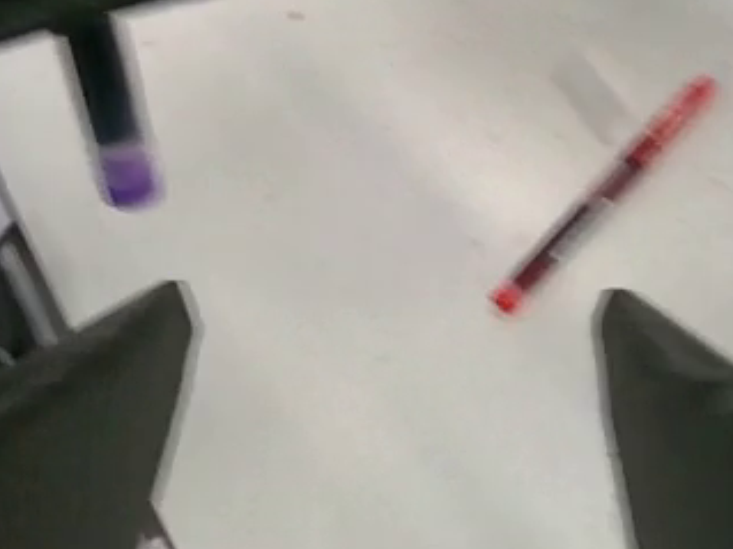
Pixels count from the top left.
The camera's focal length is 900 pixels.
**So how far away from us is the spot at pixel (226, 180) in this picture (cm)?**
Roughly 46.4 cm.

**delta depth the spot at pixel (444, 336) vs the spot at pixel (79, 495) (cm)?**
Roughly 24.7 cm.

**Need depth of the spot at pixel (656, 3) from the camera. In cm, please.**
Roughly 34.6 cm.

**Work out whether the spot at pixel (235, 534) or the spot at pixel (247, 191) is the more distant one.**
The spot at pixel (247, 191).

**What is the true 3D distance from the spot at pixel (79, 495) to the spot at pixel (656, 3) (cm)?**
Roughly 30.9 cm.

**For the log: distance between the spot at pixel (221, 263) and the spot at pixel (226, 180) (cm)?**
Roughly 4.5 cm.

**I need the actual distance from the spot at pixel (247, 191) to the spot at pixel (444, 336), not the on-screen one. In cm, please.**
Roughly 14.6 cm.

